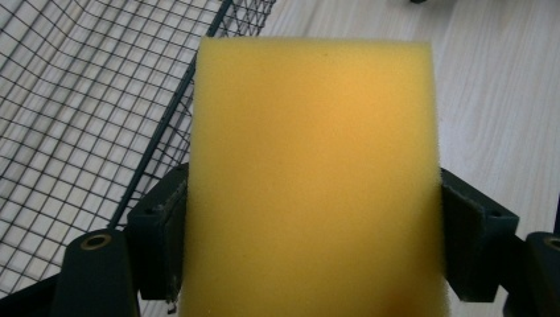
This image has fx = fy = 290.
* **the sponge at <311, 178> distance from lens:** 7.2 centimeters.
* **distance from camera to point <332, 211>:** 7.1 centimeters.
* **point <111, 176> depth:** 20.8 centimeters.
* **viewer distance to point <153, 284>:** 6.7 centimeters.
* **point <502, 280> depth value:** 6.7 centimeters.
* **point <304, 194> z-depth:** 7.1 centimeters.
